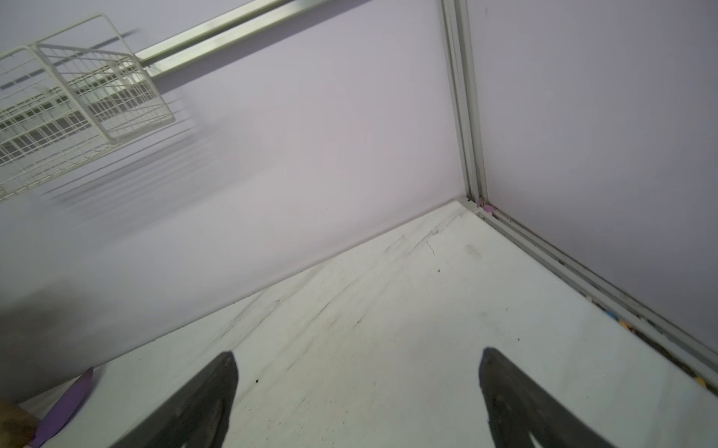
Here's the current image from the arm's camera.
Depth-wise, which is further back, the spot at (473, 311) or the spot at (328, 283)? the spot at (328, 283)
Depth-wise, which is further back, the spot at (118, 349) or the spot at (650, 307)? the spot at (118, 349)
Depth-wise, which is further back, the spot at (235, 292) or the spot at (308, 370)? the spot at (235, 292)
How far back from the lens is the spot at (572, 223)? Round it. approx. 0.37 m
